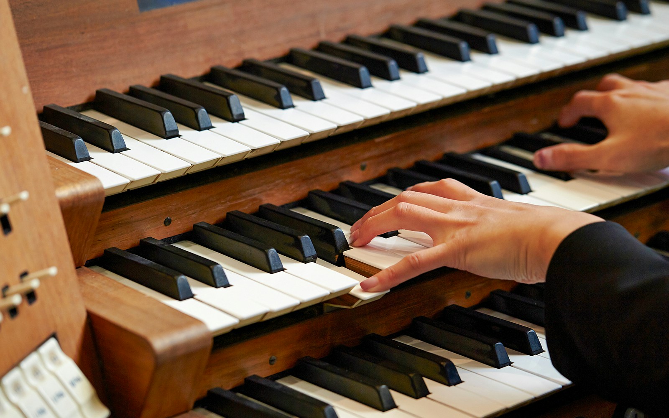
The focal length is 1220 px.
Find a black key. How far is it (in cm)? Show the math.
Pixel: (412, 359)
Edge pixels: (363, 339), (461, 381)
Apparent size = √((461 − 363)² + (381 − 339)²) = 107 px
Real size ≈ 6.7 cm
Depth = focal length × real size / apparent size = 1220 × 6.7 / 107 = 76.4 cm
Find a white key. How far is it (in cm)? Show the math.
Pixel: (491, 372)
Edge pixels: (394, 338), (557, 389)
Apparent size = √((557 − 394)² + (389 − 338)²) = 171 px
Real size ≈ 10.6 cm
Depth = focal length × real size / apparent size = 1220 × 10.6 / 171 = 75.6 cm
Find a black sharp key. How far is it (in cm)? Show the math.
Pixel: (460, 342)
Edge pixels: (411, 323), (510, 362)
Apparent size = √((510 − 411)² + (362 − 323)²) = 106 px
Real size ≈ 6.9 cm
Depth = focal length × real size / apparent size = 1220 × 6.9 / 106 = 79.4 cm
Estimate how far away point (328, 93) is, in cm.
89.6
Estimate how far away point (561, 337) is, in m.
0.723
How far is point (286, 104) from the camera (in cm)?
86.1
